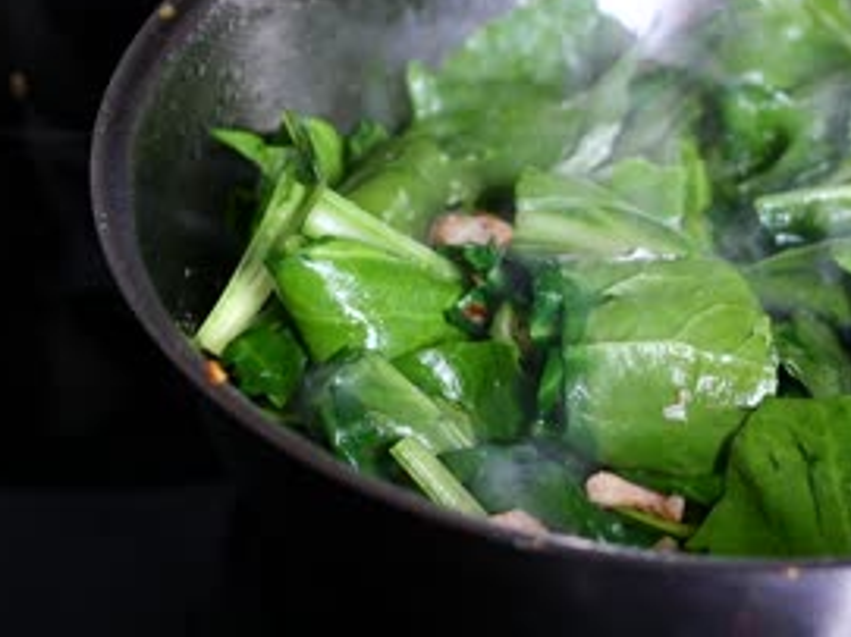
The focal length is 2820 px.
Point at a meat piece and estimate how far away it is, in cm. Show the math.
Location: (632, 497)
Endpoints: (588, 484), (682, 513)
Size in the image = √((682 − 588)² + (513 − 484)²) = 98 px
True size ≈ 1.9 cm
Distance from the camera = focal length × true size ÷ size in the image = 2820 × 1.9 ÷ 98 = 54.7 cm
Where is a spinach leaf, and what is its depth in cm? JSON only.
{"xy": [830, 484], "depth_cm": 53.7}
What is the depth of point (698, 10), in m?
0.700
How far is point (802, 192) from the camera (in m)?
0.619
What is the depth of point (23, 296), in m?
0.671
